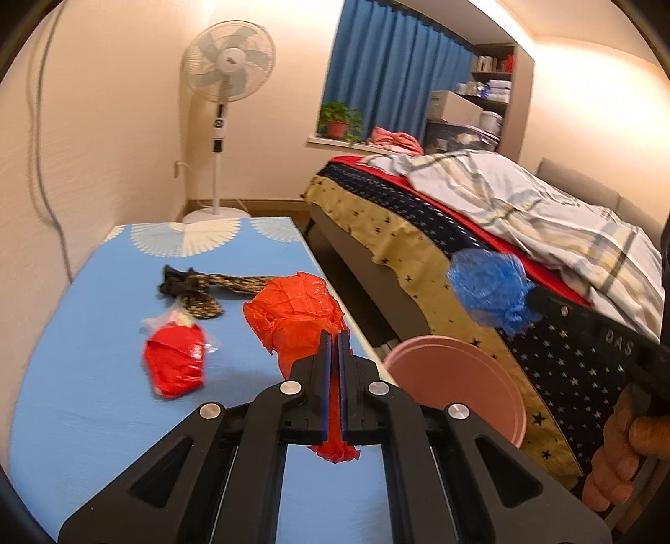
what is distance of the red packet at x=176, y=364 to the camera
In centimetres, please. 20.8 cm from the camera.
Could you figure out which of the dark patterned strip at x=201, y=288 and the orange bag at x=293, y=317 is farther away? The dark patterned strip is farther.
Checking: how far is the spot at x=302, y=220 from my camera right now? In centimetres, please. The depth is 149.3 cm.
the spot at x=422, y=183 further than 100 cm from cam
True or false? False.
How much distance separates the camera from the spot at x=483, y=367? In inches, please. That's 14.7 in.
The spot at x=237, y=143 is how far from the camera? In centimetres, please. It's about 127.4 cm away.
